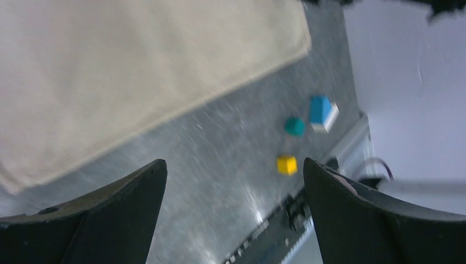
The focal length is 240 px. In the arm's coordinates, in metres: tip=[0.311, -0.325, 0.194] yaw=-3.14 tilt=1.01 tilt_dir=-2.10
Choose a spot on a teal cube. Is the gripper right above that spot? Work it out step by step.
Teal cube: at (295, 126)
Spot straight below the gripper: (141, 140)
Error right in the image ≈ 0.275 m
Error up in the image ≈ 0.010 m
Image right, in the arm's axes = (cos(yaw), sin(yaw)) = (cos(-3.14), sin(-3.14)) = (-1.000, -0.002)
Image up, in the arm's axes = (-sin(yaw), cos(yaw)) = (0.002, -1.000)
Move = error right · image right + error up · image up = 0.275 · (-1.000, -0.002) + 0.010 · (0.002, -1.000) = (-0.275, -0.011) m
Target = tip + move = (0.311, -0.325) + (-0.275, -0.011) = (0.036, -0.336) m
Length of the move = √((-0.275)² + (-0.011)²) = 0.275 m
Lined up (within 0.02 m)? 0.275 ≥ 0.02, so no
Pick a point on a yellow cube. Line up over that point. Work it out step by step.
Yellow cube: at (287, 163)
Spot straight below the gripper: (141, 140)
Error right in the image ≈ 0.256 m
Error up in the image ≈ -0.059 m
Image right, in the arm's axes = (cos(yaw), sin(yaw)) = (cos(-3.14), sin(-3.14)) = (-1.000, -0.002)
Image up, in the arm's axes = (-sin(yaw), cos(yaw)) = (0.002, -1.000)
Move = error right · image right + error up · image up = 0.256 · (-1.000, -0.002) + (-0.059) · (0.002, -1.000) = (-0.256, 0.058) m
Target = tip + move = (0.311, -0.325) + (-0.256, 0.058) = (0.055, -0.267) m
Length of the move = √((-0.256)² + 0.058²) = 0.262 m
Lined up already (within 0.02 m)? 0.262 ≥ 0.02, so no
